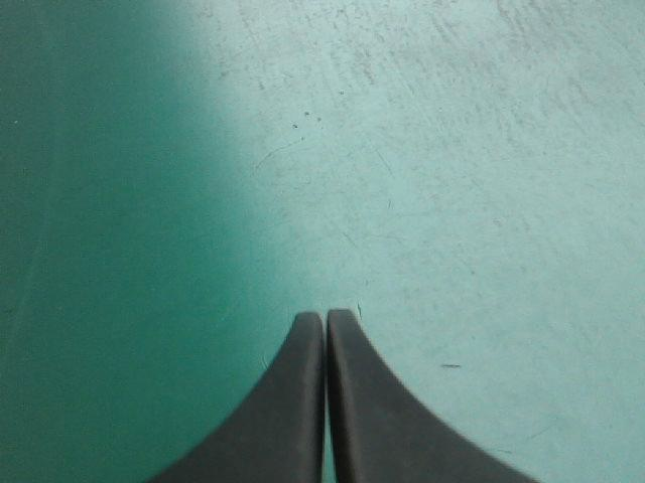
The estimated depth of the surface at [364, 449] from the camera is 6cm.
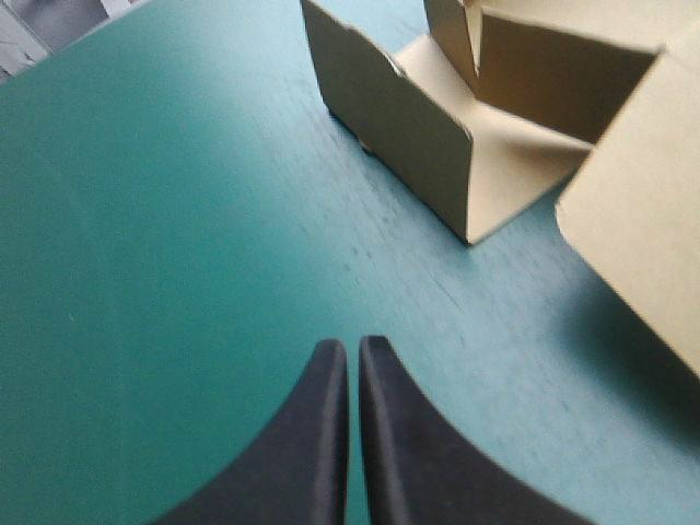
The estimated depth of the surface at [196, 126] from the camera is 47cm.
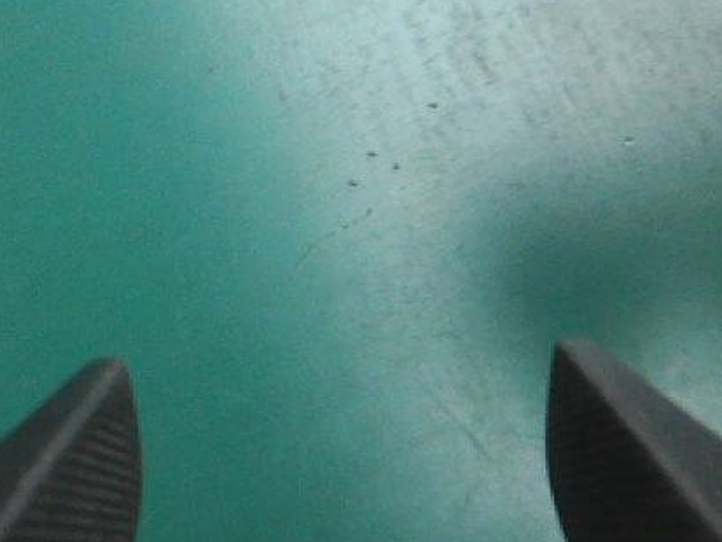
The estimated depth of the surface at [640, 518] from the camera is 9cm.
